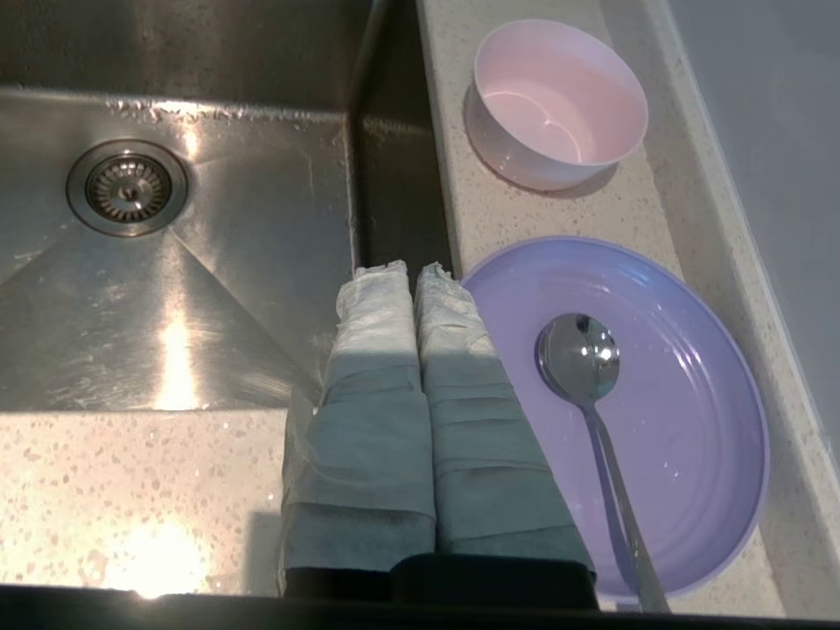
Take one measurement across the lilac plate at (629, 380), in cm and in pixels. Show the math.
True size ≈ 19.4 cm
Edge pixels: (567, 237), (715, 575)
Size in the image = sqrt((715 - 567)^2 + (575 - 237)^2) = 369 px
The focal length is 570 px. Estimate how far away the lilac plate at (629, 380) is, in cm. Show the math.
Distance = focal length * true size / size in the image = 570 * 19.4 / 369 = 30.0 cm
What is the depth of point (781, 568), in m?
0.300
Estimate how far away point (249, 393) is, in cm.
51.8
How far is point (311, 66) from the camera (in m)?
0.591
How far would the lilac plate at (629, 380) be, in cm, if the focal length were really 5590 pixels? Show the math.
Distance = focal length * true size / size in the image = 5590 * 19.4 / 369 = 293.9 cm
